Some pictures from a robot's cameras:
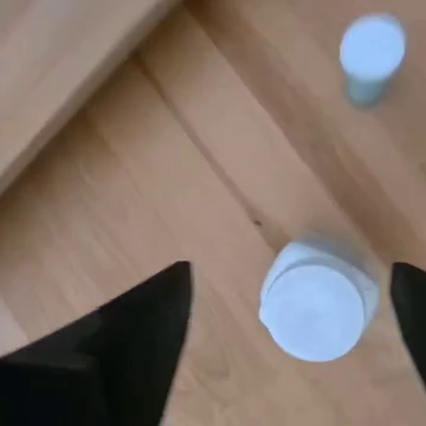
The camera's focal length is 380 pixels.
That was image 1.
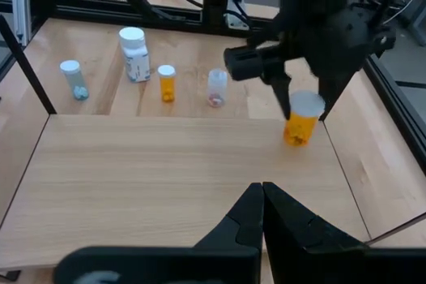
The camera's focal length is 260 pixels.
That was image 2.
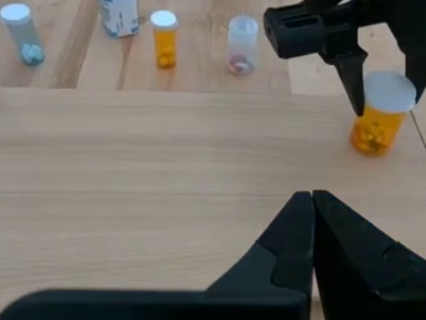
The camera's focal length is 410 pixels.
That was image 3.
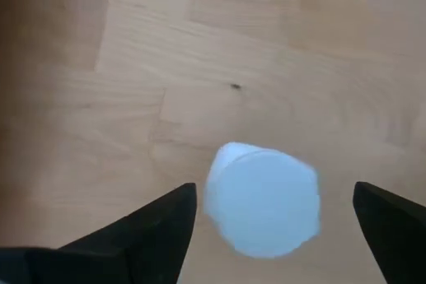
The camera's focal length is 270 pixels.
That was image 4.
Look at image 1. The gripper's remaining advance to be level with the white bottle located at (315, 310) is 33mm.
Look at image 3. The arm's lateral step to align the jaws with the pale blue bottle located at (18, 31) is 266mm to the left.
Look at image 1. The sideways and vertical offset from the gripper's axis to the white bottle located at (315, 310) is 12mm to the right and 31mm down.
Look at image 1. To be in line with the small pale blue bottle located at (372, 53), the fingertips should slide 37mm to the right.
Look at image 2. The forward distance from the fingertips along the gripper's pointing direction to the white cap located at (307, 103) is 229mm.
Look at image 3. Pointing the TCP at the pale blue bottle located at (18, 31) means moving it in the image up.
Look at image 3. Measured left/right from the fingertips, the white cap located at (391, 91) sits 88mm to the right.
